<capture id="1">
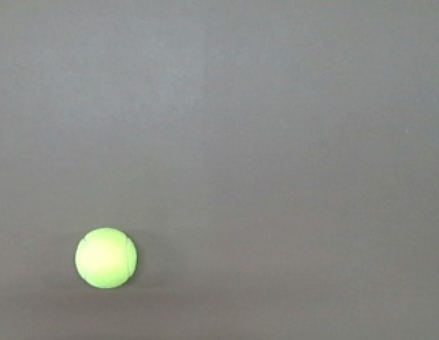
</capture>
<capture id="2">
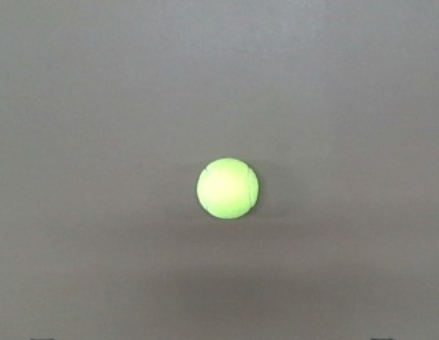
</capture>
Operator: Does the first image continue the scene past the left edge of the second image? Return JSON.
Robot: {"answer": "no"}
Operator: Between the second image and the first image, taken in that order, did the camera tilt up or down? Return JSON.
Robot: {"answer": "up"}
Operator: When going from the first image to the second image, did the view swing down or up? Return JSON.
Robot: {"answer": "down"}
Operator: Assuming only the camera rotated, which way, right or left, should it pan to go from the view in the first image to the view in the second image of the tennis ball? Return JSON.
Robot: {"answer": "left"}
